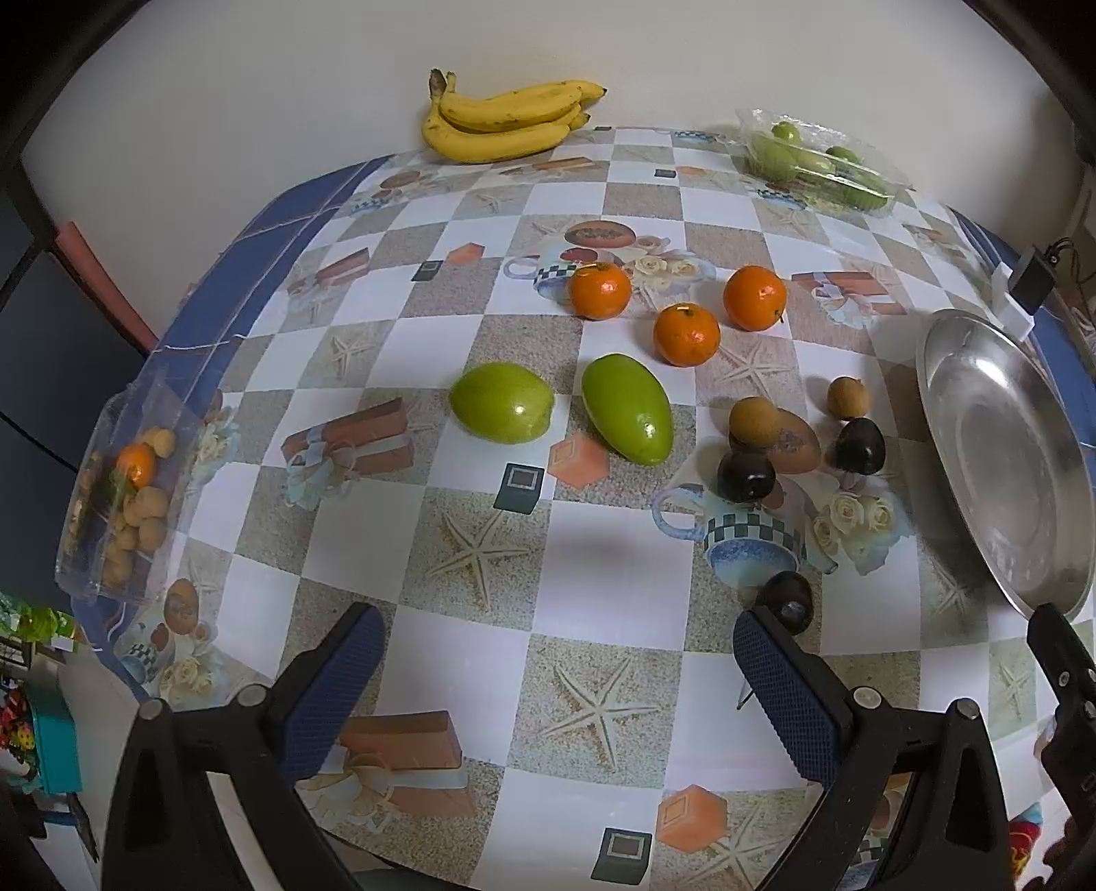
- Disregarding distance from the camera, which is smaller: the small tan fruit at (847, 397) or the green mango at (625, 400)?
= small tan fruit
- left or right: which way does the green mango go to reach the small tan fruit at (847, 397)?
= right
